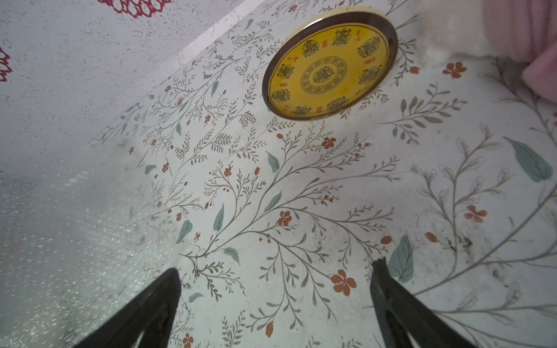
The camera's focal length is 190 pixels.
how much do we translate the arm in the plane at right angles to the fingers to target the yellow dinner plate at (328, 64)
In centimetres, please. right by 5.5; up by 8.9
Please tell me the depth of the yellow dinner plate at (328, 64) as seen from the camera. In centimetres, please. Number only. 21.4
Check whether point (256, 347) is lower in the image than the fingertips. yes
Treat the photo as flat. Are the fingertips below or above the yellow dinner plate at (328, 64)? below
